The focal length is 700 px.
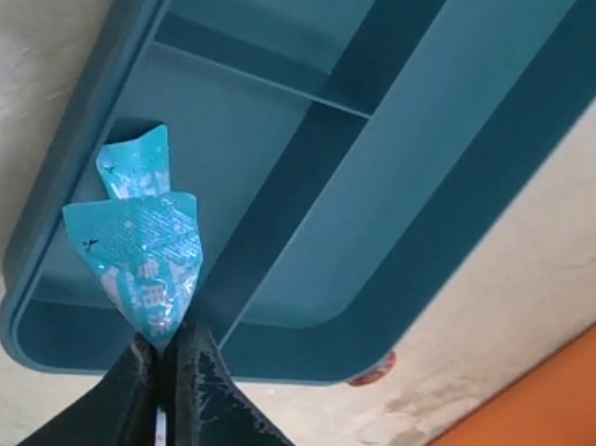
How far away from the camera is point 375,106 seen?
19.9 cm

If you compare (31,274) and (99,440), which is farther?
(31,274)

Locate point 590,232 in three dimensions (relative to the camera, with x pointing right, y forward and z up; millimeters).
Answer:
(137, 349, -5)

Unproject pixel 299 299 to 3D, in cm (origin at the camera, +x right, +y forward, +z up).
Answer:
(0.0, 28.0, -3.0)

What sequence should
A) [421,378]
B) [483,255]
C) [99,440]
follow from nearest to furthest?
[99,440], [483,255], [421,378]

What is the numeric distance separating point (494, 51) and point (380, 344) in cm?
11.7

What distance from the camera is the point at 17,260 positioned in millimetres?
188

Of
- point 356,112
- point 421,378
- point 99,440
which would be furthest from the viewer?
point 421,378

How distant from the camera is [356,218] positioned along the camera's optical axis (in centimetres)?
26.3

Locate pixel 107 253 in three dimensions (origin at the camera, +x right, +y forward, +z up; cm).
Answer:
(-3.6, 13.0, -0.6)

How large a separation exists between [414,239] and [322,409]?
11.5 cm

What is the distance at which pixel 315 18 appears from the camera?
199 millimetres

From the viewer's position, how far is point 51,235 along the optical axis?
17.3cm

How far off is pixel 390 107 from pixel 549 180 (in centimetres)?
10.5

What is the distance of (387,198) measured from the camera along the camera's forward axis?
0.865ft

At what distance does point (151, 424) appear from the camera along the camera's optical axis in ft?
0.318

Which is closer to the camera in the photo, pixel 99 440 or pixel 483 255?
pixel 99 440

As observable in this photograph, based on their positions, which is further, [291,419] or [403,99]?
[291,419]

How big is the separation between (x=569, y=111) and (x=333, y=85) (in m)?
0.084

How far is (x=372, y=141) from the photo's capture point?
242 mm

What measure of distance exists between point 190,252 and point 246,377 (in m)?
0.127

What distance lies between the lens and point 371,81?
0.202 m

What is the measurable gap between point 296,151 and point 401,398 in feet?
0.648
